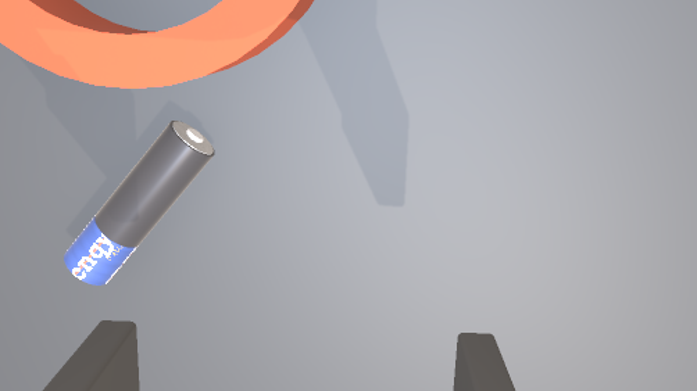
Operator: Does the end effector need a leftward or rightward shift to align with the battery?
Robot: left
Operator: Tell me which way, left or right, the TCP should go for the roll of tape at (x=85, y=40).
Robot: left
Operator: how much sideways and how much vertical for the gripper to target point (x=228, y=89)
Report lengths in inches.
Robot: 1.0 left, 1.9 up
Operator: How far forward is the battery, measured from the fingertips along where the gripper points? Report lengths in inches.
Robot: 2.2
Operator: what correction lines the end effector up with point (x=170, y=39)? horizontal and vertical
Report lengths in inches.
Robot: 1.3 left, 2.4 up
